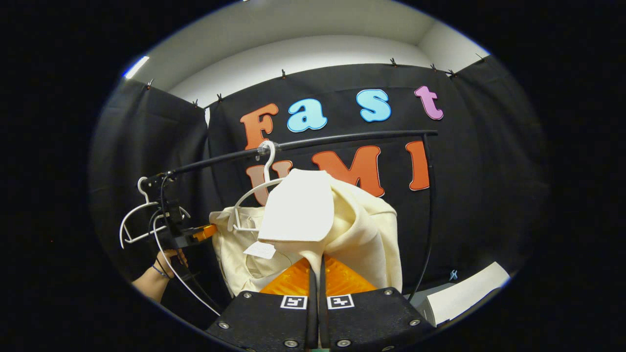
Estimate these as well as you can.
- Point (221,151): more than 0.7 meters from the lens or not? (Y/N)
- Y
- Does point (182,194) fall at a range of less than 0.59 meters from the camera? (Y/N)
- N
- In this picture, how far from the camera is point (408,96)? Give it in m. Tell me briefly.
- About 0.755 meters.
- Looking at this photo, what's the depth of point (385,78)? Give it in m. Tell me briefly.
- It's 0.770 meters away.
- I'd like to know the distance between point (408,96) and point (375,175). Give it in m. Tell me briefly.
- roughly 0.665 meters
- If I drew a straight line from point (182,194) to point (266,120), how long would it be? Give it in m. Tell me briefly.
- Around 0.864 meters.
